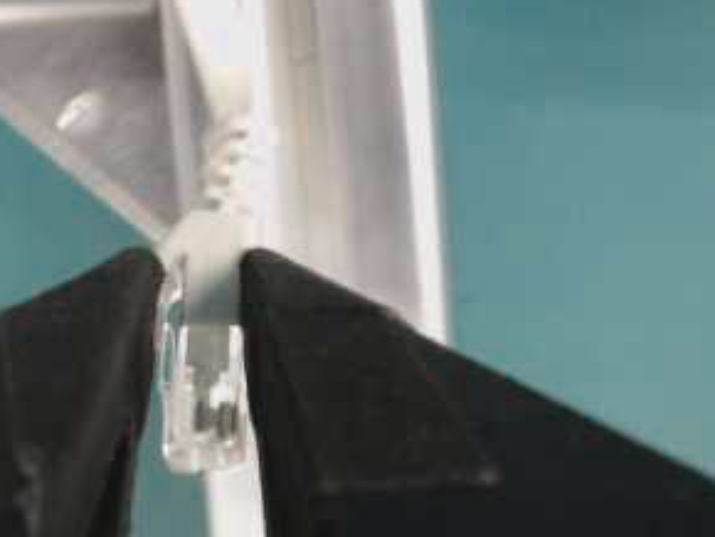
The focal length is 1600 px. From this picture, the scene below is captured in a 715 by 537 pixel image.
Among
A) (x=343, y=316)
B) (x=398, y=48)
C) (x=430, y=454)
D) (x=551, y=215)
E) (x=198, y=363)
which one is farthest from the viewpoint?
(x=551, y=215)

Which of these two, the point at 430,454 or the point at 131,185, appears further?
the point at 131,185

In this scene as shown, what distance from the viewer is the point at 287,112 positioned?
0.630 ft

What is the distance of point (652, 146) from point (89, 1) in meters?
0.077

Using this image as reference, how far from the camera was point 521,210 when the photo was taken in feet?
0.713

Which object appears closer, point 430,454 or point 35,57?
point 430,454

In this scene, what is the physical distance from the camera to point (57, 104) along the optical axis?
0.191 m

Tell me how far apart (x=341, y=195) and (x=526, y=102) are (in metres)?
0.035

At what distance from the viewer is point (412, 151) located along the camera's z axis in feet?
0.622

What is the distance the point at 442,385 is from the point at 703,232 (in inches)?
4.51

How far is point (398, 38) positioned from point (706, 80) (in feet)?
0.158

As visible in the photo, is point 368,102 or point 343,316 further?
point 368,102

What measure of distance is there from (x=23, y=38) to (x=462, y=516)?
0.393ft

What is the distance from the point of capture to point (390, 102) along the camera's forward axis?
0.620ft

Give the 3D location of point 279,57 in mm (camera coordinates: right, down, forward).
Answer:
(-9, -25, 190)

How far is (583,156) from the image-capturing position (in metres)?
0.216

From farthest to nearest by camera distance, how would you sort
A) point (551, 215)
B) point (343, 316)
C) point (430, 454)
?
point (551, 215), point (343, 316), point (430, 454)

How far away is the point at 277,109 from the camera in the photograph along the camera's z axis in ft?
0.629

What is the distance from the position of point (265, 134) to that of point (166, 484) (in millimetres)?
59

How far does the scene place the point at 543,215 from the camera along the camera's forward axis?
0.712ft

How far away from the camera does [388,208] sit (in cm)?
19.2

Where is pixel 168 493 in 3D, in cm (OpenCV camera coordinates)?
(-2.7, 3.2, 22.5)

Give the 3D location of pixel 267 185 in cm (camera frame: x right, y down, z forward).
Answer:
(-1.1, -1.0, 19.4)
